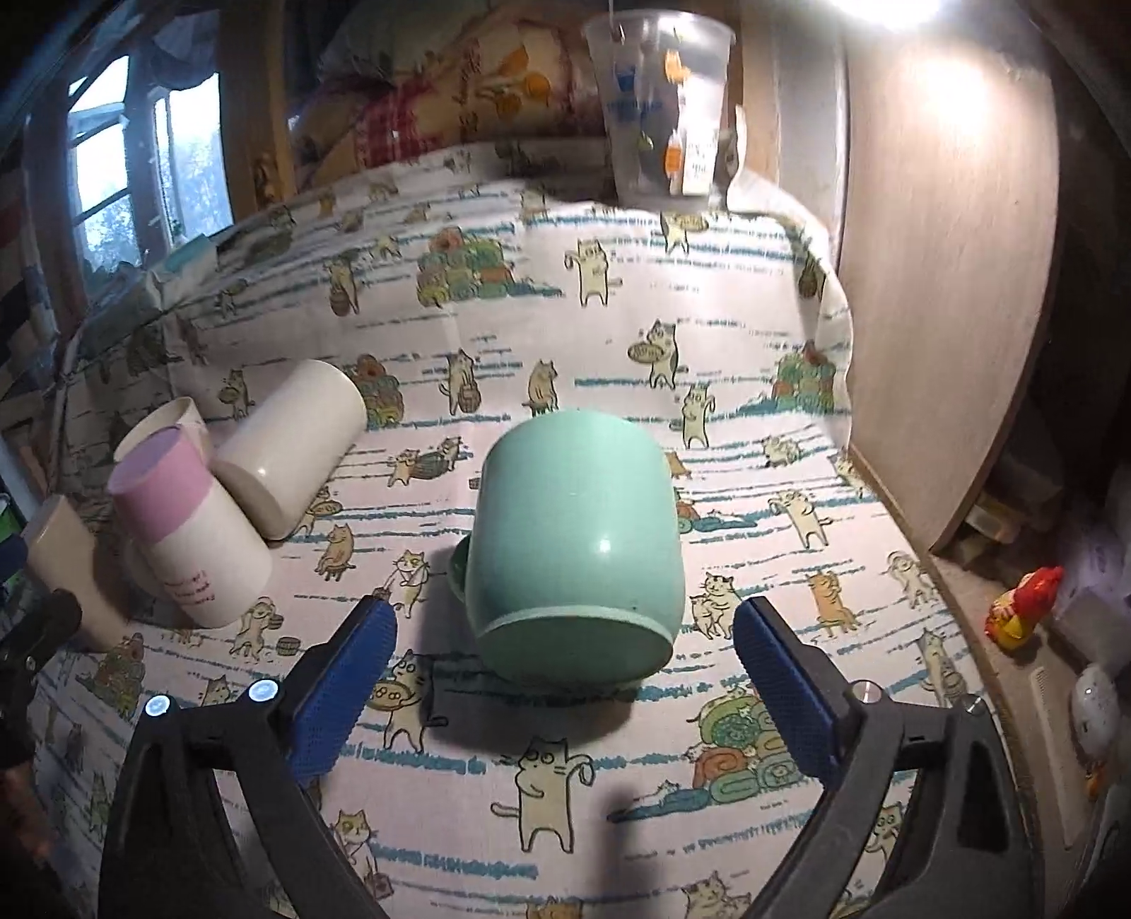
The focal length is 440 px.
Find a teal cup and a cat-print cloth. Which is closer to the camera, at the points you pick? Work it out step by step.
Teal cup: at (567, 572), depth ~ 13.2 cm
Cat-print cloth: at (469, 285), depth ~ 30.0 cm
Depths: 13.2 < 30.0
Closer to the camera: teal cup
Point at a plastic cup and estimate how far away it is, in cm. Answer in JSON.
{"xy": [657, 154], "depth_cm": 23.7}
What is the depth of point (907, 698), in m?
0.145
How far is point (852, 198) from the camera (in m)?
0.234
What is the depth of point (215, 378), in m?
0.319
